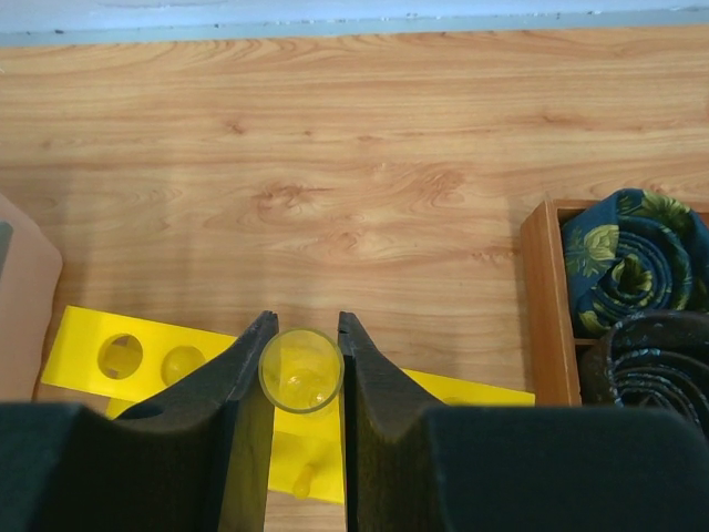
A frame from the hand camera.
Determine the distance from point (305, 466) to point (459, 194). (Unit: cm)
21.6 cm.
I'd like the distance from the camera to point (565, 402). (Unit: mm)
267 mm.
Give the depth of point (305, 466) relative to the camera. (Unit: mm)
243 mm.
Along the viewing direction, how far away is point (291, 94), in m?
0.377 m.
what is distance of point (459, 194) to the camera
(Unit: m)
0.354 m.
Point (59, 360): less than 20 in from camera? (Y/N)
Y.
